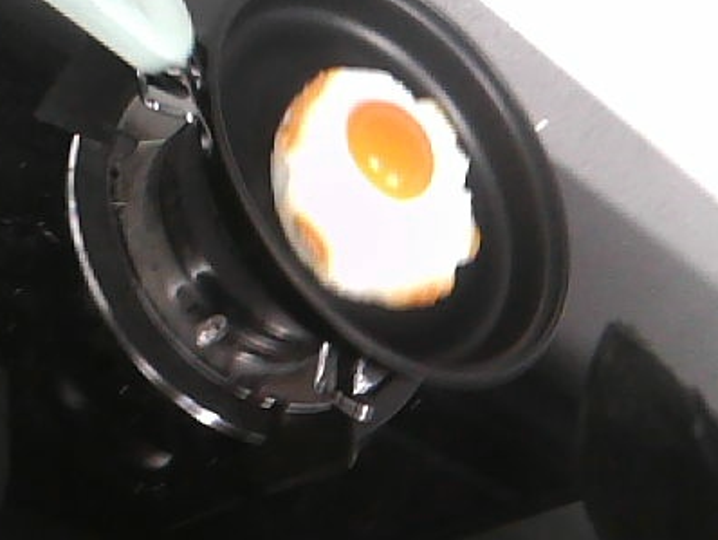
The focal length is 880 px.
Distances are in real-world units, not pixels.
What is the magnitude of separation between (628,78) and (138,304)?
43.1 cm

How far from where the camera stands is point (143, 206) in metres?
0.318

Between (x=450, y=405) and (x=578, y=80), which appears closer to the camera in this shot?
(x=450, y=405)

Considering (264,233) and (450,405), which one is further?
(450,405)

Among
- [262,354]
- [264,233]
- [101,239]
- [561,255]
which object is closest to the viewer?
[264,233]

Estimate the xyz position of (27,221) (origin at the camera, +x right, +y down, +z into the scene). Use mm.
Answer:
(-114, -17, 300)

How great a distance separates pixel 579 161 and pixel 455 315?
0.292 m

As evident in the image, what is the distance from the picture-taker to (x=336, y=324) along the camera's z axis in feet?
0.841

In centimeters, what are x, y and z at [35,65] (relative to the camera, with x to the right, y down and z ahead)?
(-12.2, -7.6, 32.5)

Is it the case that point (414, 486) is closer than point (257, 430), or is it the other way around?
point (257, 430)

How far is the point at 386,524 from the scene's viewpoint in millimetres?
361

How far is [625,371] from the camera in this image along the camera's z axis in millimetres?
101

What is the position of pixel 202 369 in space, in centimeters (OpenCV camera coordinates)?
(-5.5, 3.5, 31.1)

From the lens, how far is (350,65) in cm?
35.0

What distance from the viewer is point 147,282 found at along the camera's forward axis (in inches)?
12.17

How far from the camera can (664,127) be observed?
648 mm

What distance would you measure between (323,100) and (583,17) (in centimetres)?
32.2

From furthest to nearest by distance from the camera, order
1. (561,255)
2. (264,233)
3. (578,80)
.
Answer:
(578,80)
(561,255)
(264,233)

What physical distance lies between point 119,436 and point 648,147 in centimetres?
50.5

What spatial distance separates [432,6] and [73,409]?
21.0cm

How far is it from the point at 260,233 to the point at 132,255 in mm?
79

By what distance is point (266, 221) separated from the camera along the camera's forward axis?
10.00 inches

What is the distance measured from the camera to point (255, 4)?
11.44 inches
